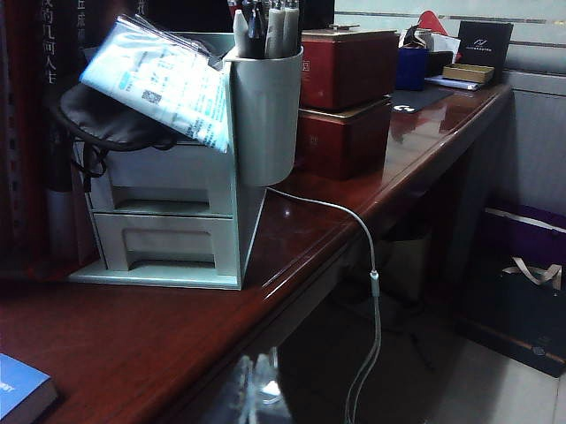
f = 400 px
the spot at 316,132 z-depth:
0.551 m.
Euclidean distance the spot at 316,132 to the spot at 337,333:
0.753 m.
the spot at 439,365 distance to camera:
1.017 m.
camera range to the spot at 337,333:
1.142 m.
depth order the spot at 3,303 vs the spot at 504,135 - farther:
The spot at 504,135.
depth at the spot at 161,387:
0.268 m.
estimated 3D distance, the spot at 3,303 to the spot at 161,387:
0.170 m.
Euclidean the spot at 504,135–the spot at 410,146:
0.637 m.
